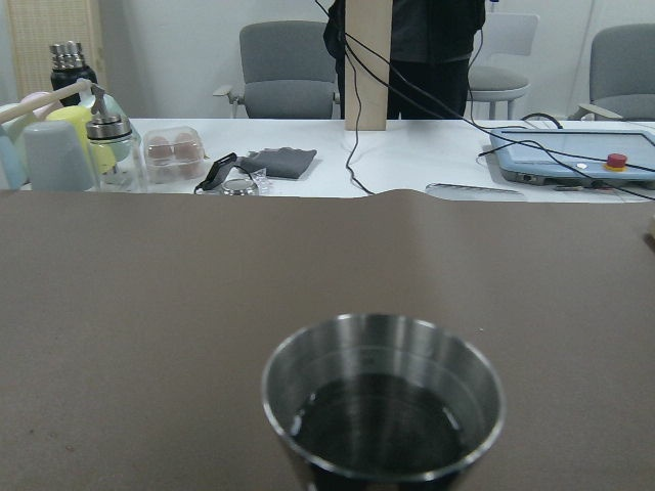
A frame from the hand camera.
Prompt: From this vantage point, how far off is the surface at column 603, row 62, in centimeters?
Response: 174.6 cm.

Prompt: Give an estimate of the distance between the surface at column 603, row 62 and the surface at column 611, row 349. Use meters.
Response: 1.820 m.

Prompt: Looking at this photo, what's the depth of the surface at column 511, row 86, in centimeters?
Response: 165.7 cm.

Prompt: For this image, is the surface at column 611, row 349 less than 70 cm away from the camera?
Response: Yes.

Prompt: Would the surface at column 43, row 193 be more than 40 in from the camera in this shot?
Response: No.

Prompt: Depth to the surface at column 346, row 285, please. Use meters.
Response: 0.378 m.

